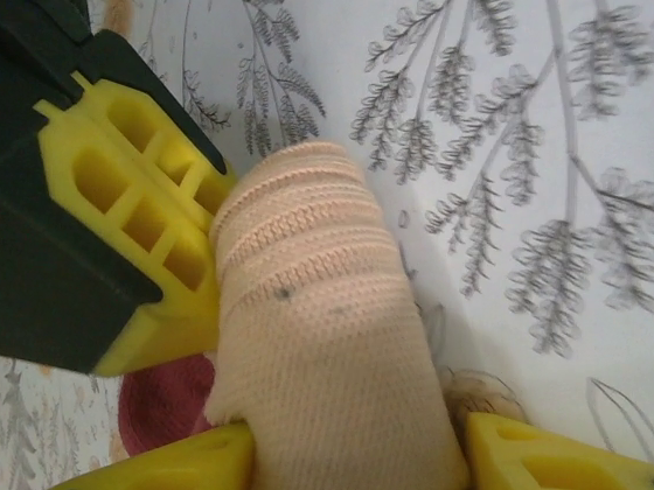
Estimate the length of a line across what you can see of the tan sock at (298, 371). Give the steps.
True span ≈ 4.2 cm
Edges: (209, 396), (424, 336)
Span in the image = sqrt((424 - 209)^2 + (396 - 336)^2) = 223 px
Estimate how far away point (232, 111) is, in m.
0.159
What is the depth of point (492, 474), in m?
0.071
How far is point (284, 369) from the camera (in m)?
0.076
